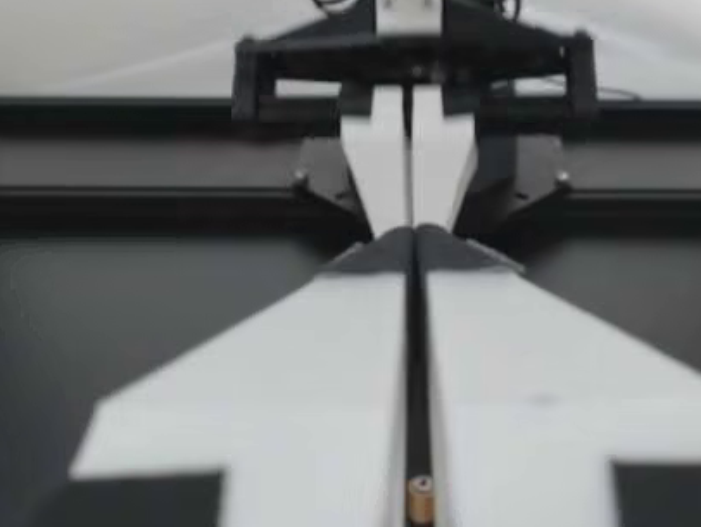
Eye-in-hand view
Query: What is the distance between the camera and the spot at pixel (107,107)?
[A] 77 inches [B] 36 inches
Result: [B] 36 inches
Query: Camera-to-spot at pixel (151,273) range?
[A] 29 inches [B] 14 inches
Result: [A] 29 inches
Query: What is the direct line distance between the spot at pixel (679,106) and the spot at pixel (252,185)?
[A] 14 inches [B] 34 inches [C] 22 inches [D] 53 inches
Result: [A] 14 inches
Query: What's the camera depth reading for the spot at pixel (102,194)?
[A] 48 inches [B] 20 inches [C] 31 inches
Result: [C] 31 inches
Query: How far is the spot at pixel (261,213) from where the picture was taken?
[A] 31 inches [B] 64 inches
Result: [A] 31 inches
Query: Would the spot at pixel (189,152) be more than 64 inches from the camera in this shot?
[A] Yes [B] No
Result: [B] No
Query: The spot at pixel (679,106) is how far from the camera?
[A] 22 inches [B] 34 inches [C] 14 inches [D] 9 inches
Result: [B] 34 inches
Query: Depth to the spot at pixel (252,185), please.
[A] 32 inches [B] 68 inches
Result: [A] 32 inches
